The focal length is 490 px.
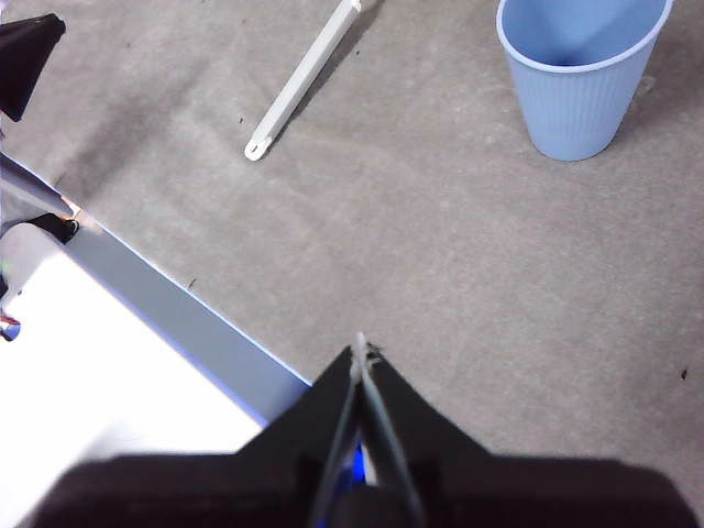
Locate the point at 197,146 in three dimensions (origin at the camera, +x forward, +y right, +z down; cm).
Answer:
(46.1, -15.1, -10.7)

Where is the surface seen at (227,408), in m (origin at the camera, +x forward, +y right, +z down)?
(0.372, -0.100, 0.109)

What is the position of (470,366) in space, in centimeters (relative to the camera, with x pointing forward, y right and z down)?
(31.7, 7.0, 6.7)

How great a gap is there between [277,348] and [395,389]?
0.897 ft

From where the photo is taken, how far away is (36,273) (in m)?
0.487

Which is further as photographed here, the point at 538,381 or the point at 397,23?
the point at 397,23

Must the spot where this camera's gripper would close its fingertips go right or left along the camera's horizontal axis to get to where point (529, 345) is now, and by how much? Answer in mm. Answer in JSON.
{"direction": "right", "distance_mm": 105}

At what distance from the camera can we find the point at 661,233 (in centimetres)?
30.6

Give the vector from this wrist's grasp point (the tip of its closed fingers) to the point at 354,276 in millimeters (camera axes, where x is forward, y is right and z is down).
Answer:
(231, -4, -15)

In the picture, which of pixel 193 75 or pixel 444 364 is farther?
pixel 193 75

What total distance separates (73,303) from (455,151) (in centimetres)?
36.4

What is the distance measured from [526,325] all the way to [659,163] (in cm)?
13.5

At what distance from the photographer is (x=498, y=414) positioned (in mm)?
302

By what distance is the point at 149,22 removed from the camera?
0.551 m

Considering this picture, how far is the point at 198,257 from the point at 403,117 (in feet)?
0.674

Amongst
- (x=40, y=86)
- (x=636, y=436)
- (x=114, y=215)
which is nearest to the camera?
(x=636, y=436)

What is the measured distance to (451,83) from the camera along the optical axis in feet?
1.293

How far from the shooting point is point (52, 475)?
1.296 feet

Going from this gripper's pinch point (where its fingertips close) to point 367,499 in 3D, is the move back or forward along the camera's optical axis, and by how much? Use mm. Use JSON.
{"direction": "back", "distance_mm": 63}

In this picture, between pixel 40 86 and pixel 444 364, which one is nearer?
pixel 444 364

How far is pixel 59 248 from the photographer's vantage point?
1.605 feet

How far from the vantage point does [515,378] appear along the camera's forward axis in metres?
0.306

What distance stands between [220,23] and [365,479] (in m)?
0.510

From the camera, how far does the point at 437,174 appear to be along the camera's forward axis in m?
0.371

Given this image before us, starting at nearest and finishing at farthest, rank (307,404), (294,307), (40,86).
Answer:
(307,404)
(294,307)
(40,86)

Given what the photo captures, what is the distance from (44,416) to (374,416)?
1.388 ft

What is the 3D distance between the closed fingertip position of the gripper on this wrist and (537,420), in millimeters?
203
